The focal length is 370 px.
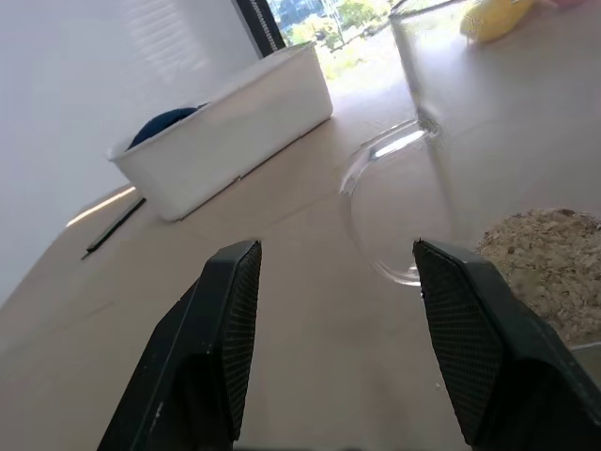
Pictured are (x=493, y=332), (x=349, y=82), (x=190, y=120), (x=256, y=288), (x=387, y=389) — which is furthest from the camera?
(x=349, y=82)

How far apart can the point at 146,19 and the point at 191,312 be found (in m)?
0.776

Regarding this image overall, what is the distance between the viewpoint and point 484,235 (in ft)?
0.557

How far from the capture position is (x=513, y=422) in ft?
0.205

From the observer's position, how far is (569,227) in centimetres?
14.6

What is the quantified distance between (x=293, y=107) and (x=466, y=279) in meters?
0.361

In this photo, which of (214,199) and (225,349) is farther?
(214,199)

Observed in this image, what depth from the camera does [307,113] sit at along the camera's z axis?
0.415 m

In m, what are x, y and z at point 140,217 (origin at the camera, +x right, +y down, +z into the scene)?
(-0.205, -0.007, 0.455)

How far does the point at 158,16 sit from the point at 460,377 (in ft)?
2.616

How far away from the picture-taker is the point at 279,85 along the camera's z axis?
0.387 metres

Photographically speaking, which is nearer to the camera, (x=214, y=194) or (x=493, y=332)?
(x=493, y=332)

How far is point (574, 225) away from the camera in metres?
0.147

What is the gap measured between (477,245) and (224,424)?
137mm

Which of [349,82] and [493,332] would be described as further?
[349,82]

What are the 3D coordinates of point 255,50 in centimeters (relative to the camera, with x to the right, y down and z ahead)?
(-10.5, -34.8, 75.3)

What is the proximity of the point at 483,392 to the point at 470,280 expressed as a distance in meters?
0.020

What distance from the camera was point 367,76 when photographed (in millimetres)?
539

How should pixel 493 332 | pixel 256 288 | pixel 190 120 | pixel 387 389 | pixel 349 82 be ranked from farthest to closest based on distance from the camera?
pixel 349 82, pixel 190 120, pixel 387 389, pixel 256 288, pixel 493 332

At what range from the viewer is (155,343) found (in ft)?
0.208

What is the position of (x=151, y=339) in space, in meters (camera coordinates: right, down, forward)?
(-0.027, 0.020, 0.064)

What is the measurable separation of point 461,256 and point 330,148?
0.979 ft

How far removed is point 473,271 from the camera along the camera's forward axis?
7.5 centimetres
